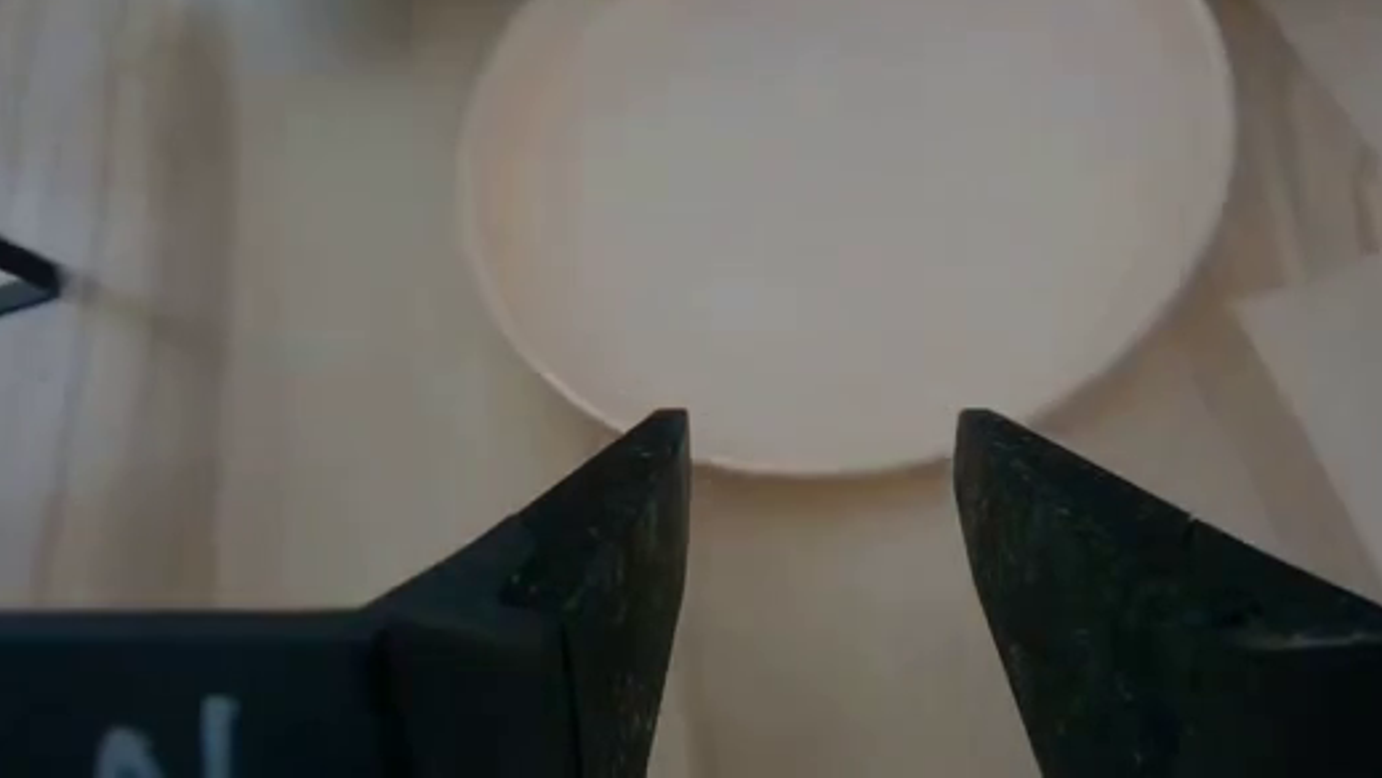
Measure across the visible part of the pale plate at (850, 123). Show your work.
Physical span: about 18.5 cm
Edge pixels: (469, 252), (1226, 62)
Span in pixels = sqrt((1226 - 469)^2 + (252 - 62)^2) = 780 px
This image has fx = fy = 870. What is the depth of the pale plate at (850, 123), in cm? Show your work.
Depth = focal length * physical span / span in pixels = 870 * 18.5 / 780 = 20.6 cm
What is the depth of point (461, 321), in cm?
22.4
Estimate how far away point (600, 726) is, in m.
0.07
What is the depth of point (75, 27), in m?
0.31
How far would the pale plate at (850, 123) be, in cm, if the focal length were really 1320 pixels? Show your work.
Depth = focal length * physical span / span in pixels = 1320 * 18.5 / 780 = 31.3 cm
